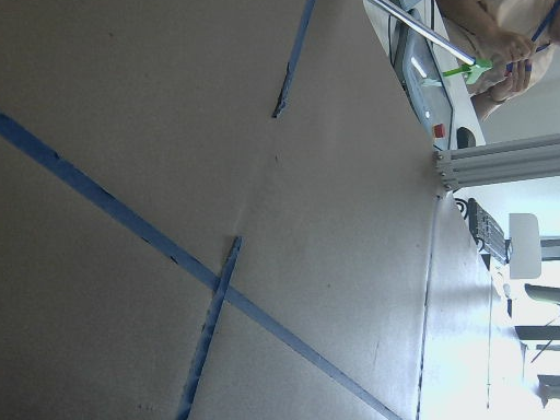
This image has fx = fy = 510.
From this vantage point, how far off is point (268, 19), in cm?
Its depth is about 40.9 cm.

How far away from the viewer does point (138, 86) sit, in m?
0.285 m.

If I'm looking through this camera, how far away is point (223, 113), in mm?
Roughly 347 mm from the viewpoint.

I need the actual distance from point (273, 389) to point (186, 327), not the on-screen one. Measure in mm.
The distance is about 103 mm.

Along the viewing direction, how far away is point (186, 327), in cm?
That's 29.6 cm.

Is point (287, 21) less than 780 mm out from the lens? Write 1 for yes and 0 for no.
1

